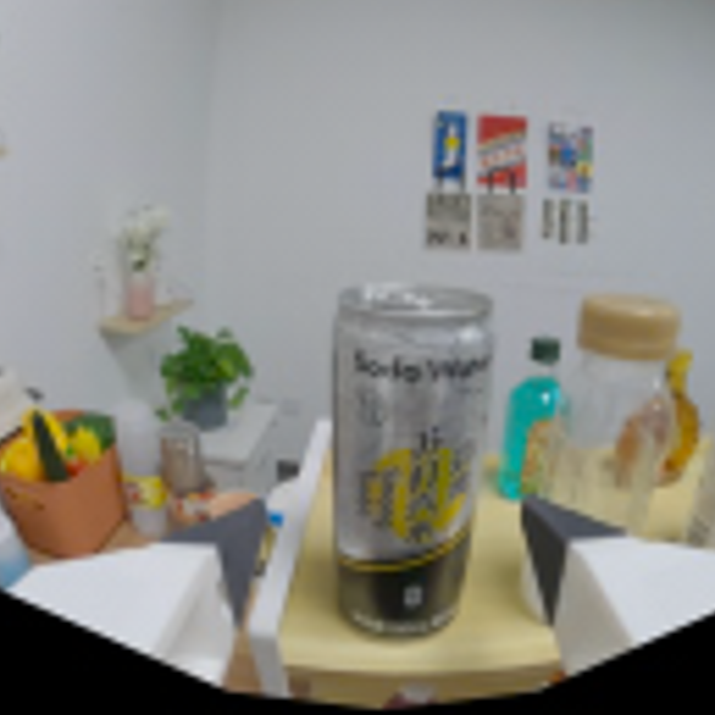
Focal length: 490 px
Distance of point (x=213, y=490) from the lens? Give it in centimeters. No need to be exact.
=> 68 centimeters
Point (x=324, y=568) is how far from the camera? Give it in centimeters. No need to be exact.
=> 23 centimeters
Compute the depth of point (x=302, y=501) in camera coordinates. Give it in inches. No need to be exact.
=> 10 inches
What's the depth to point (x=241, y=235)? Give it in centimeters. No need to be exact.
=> 195 centimeters
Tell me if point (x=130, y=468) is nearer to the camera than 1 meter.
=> yes
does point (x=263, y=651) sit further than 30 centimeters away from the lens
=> no
